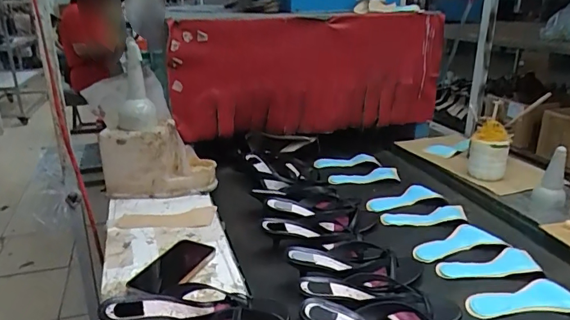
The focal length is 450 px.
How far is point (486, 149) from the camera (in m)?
1.232
